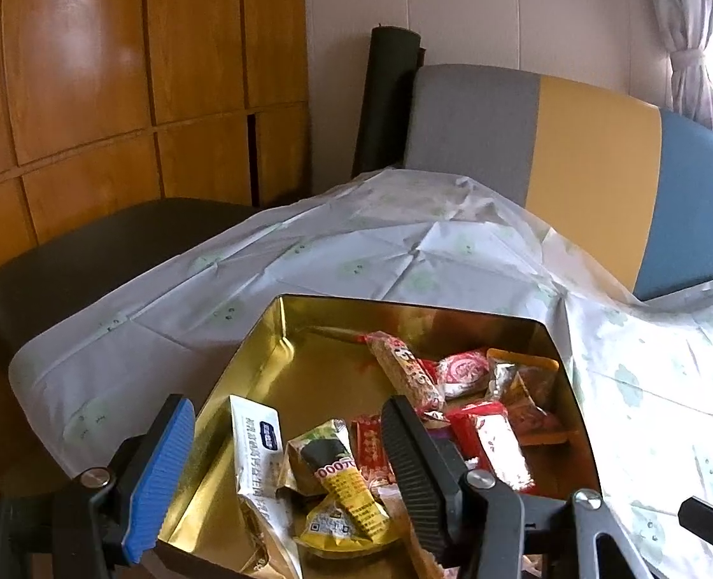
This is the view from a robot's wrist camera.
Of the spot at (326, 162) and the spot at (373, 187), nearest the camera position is the spot at (373, 187).
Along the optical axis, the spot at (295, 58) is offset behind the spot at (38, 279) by 0.795 m.
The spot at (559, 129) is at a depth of 0.894 m.
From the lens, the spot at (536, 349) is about 0.358 m away.
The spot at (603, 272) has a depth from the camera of 0.907 m.
